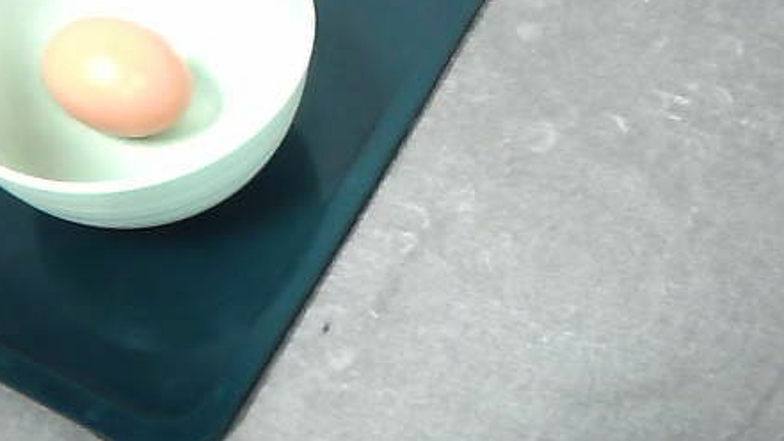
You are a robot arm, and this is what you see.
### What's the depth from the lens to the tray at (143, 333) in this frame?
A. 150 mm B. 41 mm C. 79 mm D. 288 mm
D. 288 mm

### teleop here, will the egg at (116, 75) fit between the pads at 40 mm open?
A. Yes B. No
B. No

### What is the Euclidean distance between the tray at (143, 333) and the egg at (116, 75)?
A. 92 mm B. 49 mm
A. 92 mm

